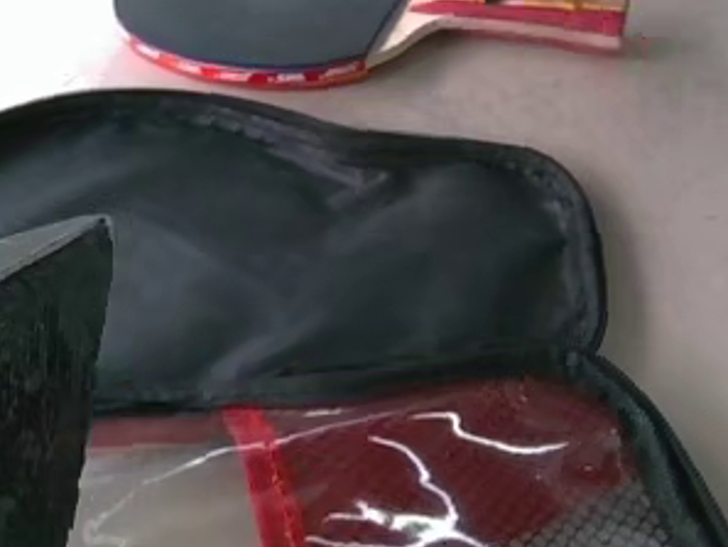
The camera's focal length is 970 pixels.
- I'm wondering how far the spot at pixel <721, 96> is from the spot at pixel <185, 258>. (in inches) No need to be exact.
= 9
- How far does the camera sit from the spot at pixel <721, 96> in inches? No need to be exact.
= 15
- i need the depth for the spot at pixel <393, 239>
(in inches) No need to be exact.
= 13
